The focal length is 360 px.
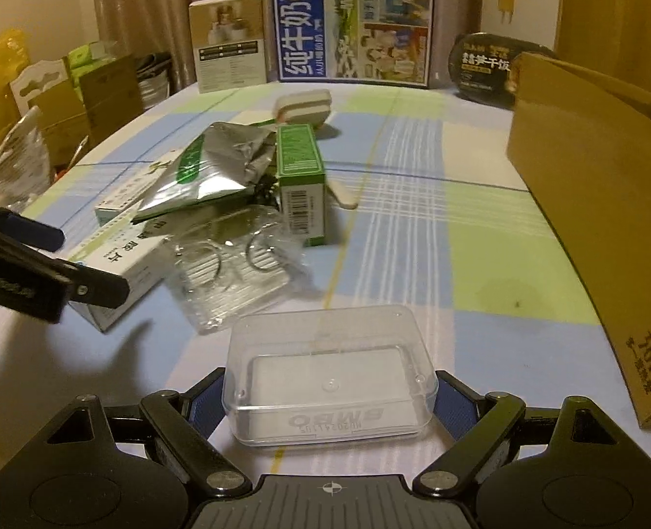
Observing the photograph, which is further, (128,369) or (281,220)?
(281,220)

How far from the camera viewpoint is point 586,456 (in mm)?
52

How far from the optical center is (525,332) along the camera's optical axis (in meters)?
0.190

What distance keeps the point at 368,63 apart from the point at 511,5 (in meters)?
0.629

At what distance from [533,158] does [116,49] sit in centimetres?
156.6

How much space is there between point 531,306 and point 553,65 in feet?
0.686

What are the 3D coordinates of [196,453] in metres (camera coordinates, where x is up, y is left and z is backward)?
(-0.037, 0.026, -0.063)

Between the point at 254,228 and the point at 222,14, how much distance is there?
1.734 ft

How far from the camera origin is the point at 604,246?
18.8 centimetres

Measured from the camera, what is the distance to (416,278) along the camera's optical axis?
0.229 meters

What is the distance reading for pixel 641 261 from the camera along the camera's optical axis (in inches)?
5.81

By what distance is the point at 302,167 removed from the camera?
23.2 cm

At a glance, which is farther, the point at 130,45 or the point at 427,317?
the point at 130,45

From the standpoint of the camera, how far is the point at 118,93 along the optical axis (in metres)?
1.080

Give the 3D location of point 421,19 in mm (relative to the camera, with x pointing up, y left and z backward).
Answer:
(417, -158, -499)

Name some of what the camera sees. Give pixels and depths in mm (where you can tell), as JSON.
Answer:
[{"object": "open cardboard box", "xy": [625, 224], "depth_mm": 163}, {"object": "clear plastic case", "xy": [328, 375]}, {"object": "blue milk carton", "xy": [355, 27], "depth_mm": 534}, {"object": "small beige box", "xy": [228, 42], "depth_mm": 559}, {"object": "white medicine box", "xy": [123, 268]}, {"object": "black meal tub", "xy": [486, 71], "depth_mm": 504}]

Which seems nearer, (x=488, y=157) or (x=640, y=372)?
(x=640, y=372)

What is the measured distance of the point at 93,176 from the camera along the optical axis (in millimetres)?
388
